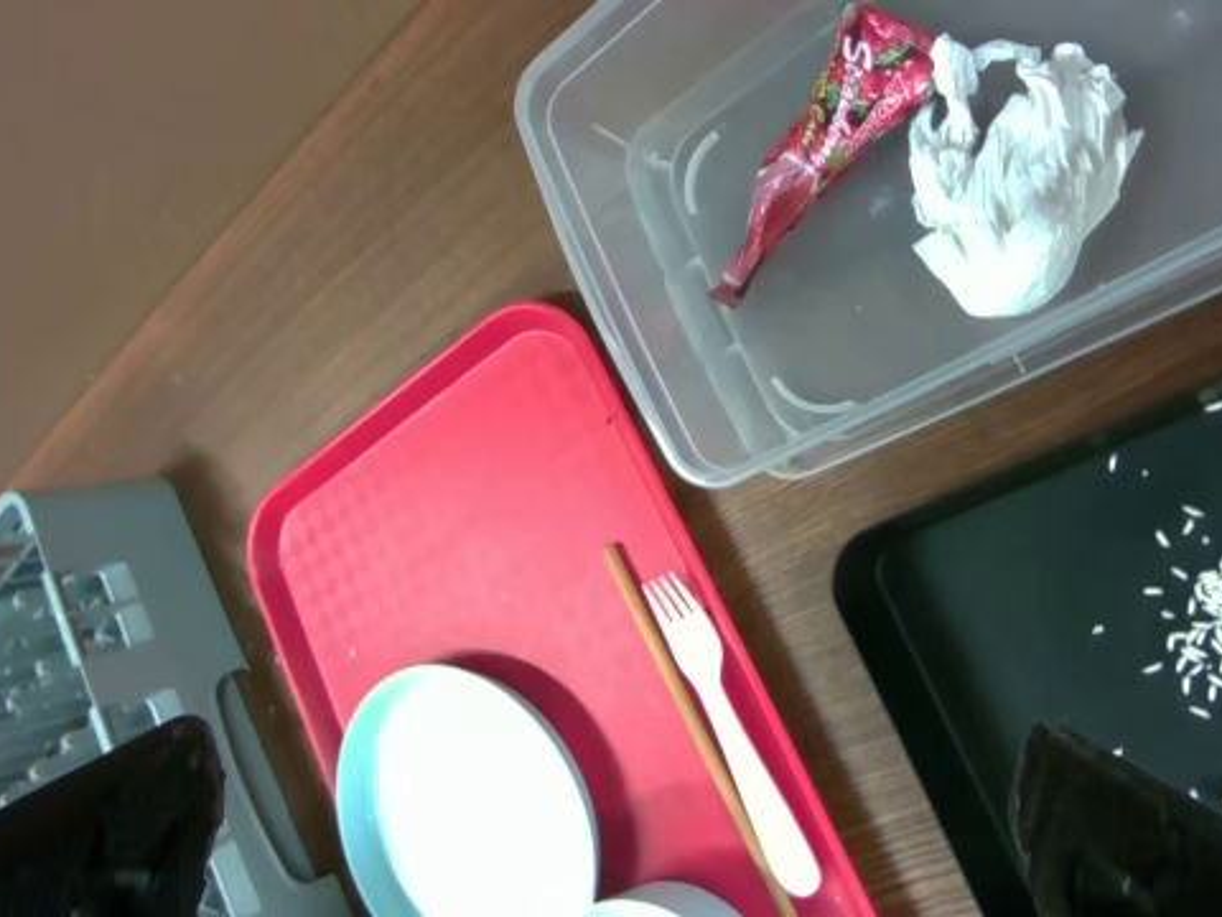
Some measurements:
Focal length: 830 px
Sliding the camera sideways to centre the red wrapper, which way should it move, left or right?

Right

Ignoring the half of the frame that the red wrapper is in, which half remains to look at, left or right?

Left

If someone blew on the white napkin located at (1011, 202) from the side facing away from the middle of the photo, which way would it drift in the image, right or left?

Left

